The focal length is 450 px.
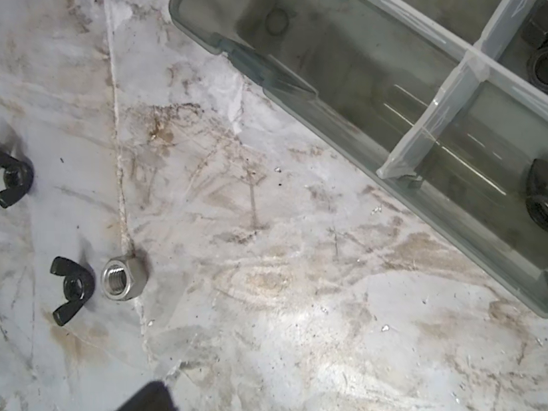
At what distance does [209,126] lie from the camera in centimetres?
29.4

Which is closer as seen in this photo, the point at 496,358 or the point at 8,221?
the point at 496,358

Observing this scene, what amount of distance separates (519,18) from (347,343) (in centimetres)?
18.3

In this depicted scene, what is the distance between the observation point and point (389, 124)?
0.763ft

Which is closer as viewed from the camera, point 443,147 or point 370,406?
point 443,147

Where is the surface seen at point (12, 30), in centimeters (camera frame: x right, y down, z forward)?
(-18.3, -12.3, 37.8)

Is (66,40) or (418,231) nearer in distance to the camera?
(418,231)

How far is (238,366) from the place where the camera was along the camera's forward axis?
0.957 feet

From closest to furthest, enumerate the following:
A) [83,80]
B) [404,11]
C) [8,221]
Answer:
1. [404,11]
2. [83,80]
3. [8,221]

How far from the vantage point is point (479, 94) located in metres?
0.206

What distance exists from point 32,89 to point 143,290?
0.162 meters

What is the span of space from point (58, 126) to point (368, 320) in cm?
25.1

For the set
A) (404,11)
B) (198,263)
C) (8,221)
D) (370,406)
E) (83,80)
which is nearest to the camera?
(404,11)

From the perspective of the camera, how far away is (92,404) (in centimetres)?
35.1

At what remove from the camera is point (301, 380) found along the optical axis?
0.271 meters

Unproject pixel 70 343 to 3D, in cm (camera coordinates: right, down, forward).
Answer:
(-12.7, 8.3, 35.9)

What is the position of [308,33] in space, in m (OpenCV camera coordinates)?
(0.021, -0.093, 0.254)

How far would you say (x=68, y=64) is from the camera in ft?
1.153

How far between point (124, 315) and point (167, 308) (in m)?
0.034

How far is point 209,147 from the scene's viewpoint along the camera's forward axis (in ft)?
0.967

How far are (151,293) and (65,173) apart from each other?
0.103m

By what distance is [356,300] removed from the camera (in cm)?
25.1

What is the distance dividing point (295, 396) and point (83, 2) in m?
0.281
